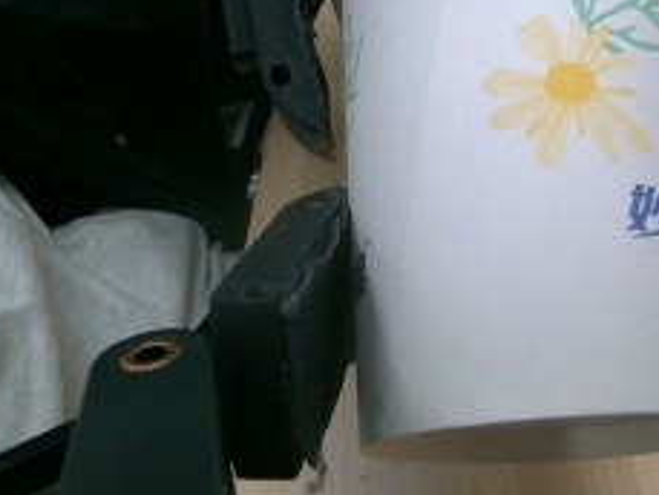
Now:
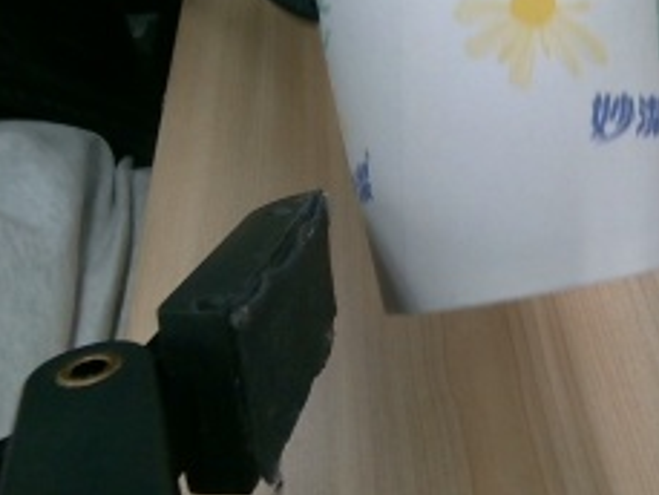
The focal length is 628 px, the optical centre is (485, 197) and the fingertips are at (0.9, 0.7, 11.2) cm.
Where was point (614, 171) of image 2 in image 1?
[655, 273]
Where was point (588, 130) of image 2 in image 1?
[625, 220]
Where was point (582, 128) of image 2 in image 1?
[618, 216]
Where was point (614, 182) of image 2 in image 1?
[655, 286]
